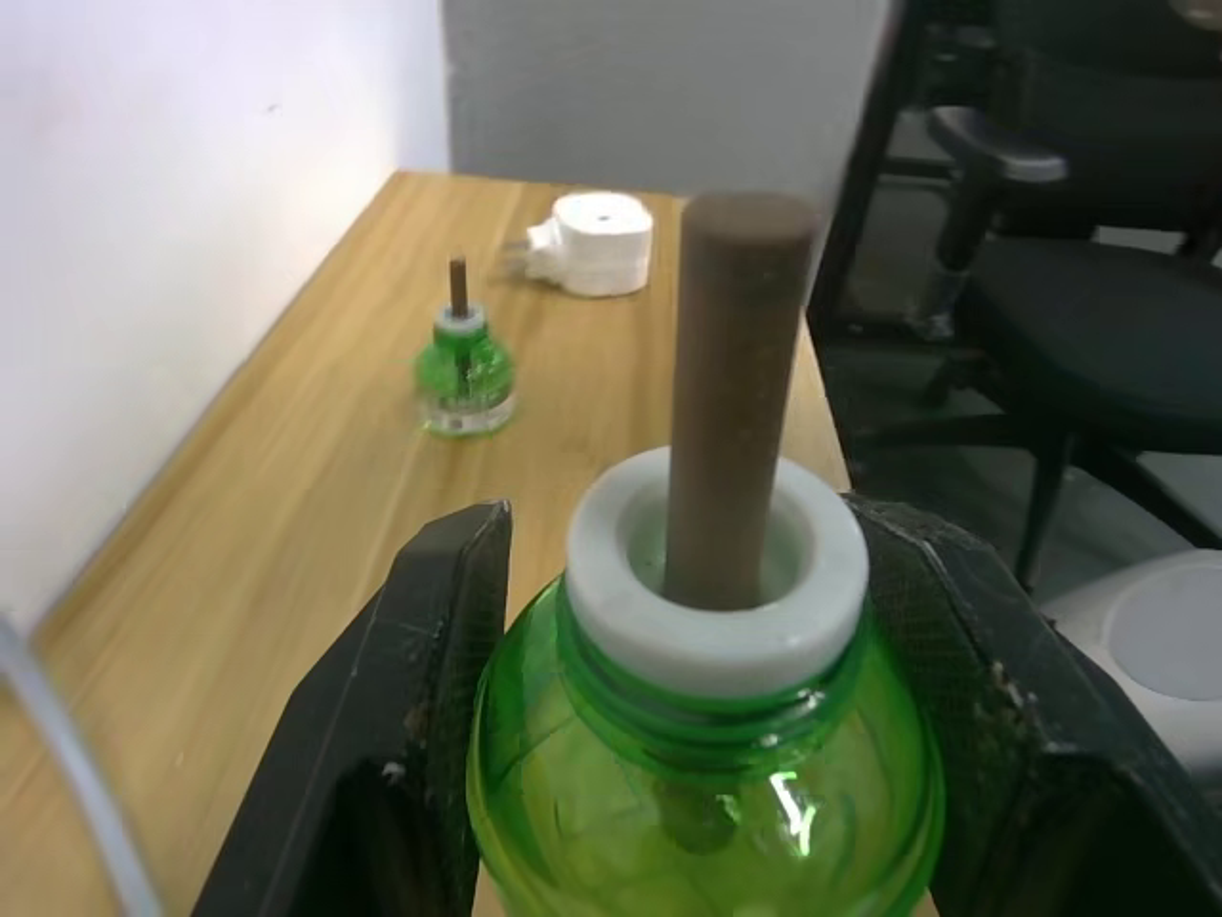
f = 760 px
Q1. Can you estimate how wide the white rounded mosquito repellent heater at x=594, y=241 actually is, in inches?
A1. About 2.8 inches

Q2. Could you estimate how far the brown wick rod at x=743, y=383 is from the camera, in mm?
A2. About 57 millimetres

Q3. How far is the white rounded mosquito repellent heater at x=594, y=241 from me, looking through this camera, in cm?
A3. About 42.5 centimetres

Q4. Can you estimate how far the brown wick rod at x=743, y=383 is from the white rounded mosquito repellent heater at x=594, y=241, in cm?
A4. About 38.5 centimetres

